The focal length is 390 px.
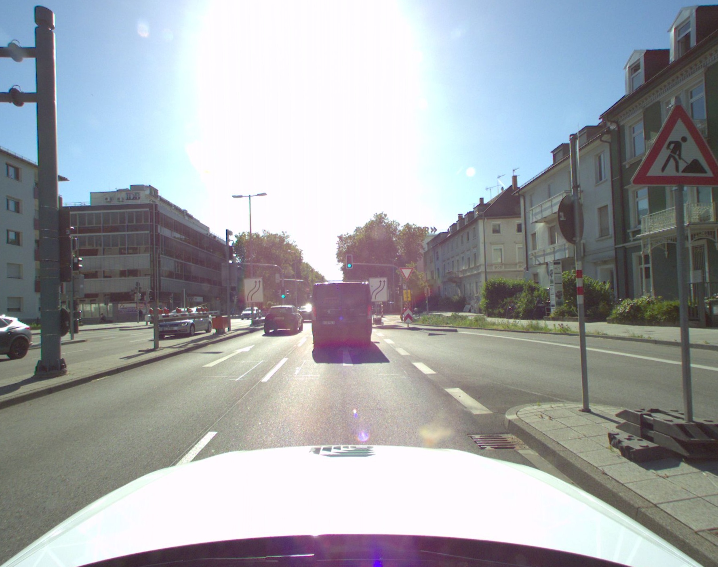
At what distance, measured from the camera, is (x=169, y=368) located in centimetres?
918

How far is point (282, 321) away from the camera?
61.9 ft

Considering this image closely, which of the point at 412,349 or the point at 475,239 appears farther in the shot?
the point at 475,239

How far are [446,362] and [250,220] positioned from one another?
19437mm

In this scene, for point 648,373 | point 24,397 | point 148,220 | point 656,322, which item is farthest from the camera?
point 148,220

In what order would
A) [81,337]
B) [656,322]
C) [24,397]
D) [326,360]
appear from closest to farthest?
[24,397]
[326,360]
[656,322]
[81,337]

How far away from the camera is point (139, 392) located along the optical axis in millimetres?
6564

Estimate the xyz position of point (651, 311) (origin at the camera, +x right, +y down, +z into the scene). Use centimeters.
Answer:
(1152, 113, 1622)

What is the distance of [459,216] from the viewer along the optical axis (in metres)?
74.3

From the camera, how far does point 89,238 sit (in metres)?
54.6

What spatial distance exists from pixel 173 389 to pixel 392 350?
674 cm

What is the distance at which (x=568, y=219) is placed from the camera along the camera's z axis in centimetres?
485

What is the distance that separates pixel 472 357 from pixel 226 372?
19.8 ft

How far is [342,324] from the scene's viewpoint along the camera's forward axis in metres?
12.7

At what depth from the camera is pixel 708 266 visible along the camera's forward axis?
19184 millimetres

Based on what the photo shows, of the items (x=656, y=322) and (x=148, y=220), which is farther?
(x=148, y=220)

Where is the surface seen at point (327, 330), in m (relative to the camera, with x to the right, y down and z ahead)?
(-1.06, 1.52, 12.63)

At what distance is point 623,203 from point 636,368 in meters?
20.7

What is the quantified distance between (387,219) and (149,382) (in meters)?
74.9

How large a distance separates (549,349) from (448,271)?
160 feet

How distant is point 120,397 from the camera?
6222mm

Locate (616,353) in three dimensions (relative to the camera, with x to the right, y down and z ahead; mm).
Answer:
(6050, 1638, 9608)

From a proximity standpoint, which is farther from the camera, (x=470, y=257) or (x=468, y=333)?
(x=470, y=257)
